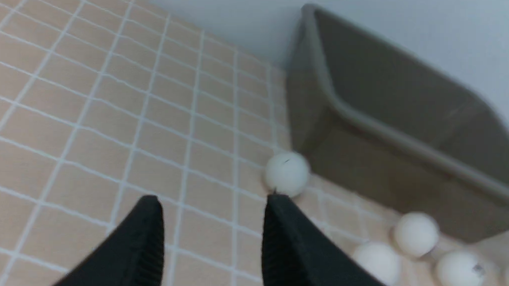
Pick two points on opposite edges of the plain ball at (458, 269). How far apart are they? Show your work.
Physical size ≈ 4.4 cm
Edge pixels: (435, 269), (483, 269)
Apparent size = 483 - 435 = 48 px
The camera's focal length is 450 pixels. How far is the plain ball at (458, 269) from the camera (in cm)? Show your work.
Distance from the camera = focal length × physical size / apparent size = 450 × 4.4 / 48 = 41.3 cm
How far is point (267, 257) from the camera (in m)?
0.097
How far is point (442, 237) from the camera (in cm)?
50.2
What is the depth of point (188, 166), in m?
0.376
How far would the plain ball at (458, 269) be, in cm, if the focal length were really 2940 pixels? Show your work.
Distance from the camera = focal length × physical size / apparent size = 2940 × 4.4 / 48 = 269.5 cm
